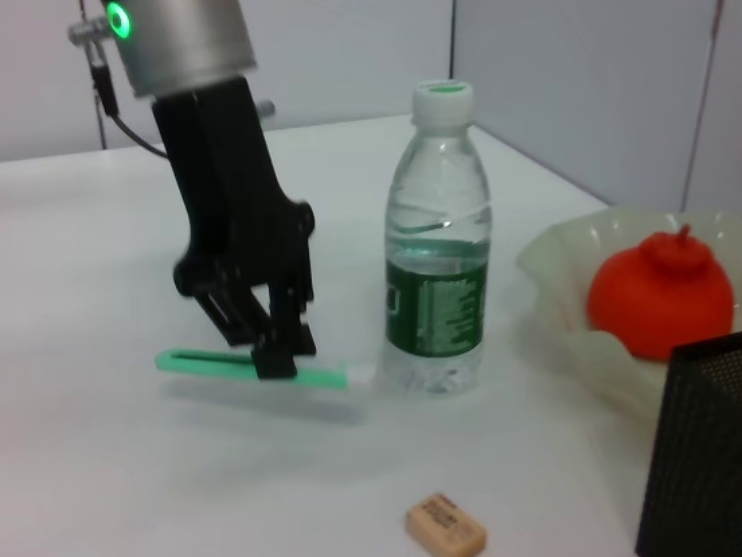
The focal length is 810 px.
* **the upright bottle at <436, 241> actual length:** 18.0 centimeters
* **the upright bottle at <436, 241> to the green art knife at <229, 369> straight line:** 12.9 centimeters
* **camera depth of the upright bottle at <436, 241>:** 43.5 centimeters
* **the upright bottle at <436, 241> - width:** 5.8 centimeters
